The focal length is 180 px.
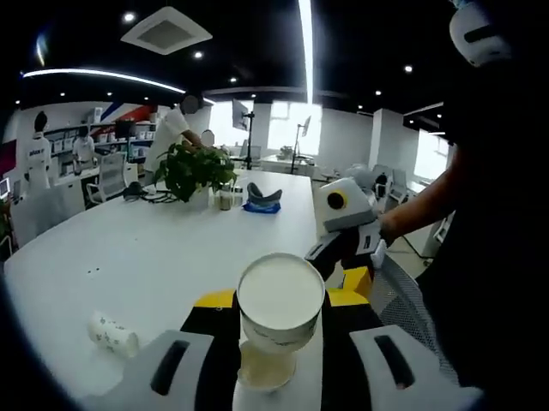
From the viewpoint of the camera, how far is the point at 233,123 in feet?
6.395

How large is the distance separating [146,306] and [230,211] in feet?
1.978

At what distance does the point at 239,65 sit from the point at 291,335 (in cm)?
473.5

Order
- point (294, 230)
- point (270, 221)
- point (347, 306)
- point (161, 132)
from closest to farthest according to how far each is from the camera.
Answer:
1. point (347, 306)
2. point (294, 230)
3. point (270, 221)
4. point (161, 132)

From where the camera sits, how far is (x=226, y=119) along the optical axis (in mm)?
5191

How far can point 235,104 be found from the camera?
6.246 ft

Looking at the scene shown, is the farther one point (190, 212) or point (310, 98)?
point (310, 98)

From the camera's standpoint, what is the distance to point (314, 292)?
0.095m

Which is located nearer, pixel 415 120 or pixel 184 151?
pixel 184 151

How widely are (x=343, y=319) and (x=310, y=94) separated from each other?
510.8 centimetres

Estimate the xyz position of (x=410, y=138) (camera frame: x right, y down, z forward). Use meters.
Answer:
(3.790, -1.918, 3.924)

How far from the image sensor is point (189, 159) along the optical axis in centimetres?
71.3

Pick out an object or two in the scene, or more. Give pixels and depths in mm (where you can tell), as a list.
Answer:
- loose cup (113, 335)
- white bench (163, 248): 484 mm
- white paper cup (281, 296): 93 mm

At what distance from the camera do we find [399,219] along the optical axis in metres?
0.268

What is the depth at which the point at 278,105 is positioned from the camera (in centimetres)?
510.0

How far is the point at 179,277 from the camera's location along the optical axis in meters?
0.385

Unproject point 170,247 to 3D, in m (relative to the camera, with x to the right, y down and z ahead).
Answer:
(-0.345, 0.137, 0.497)

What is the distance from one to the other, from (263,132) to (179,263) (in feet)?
17.772
